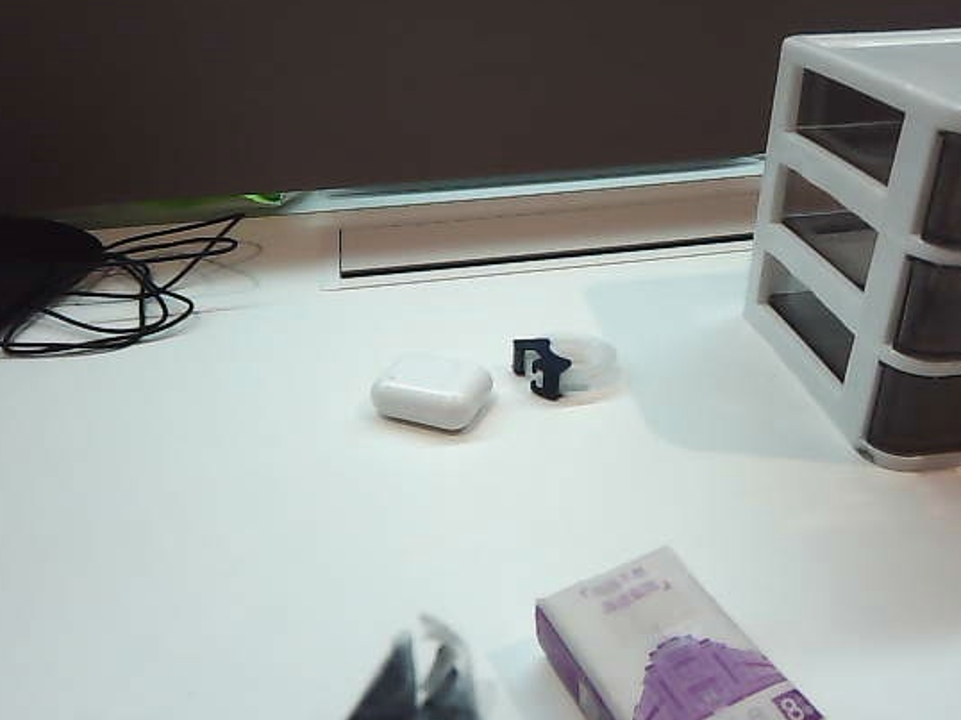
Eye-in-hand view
Along the gripper's pointing direction, the small white case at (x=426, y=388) lies ahead of the fingertips by 0.27m.
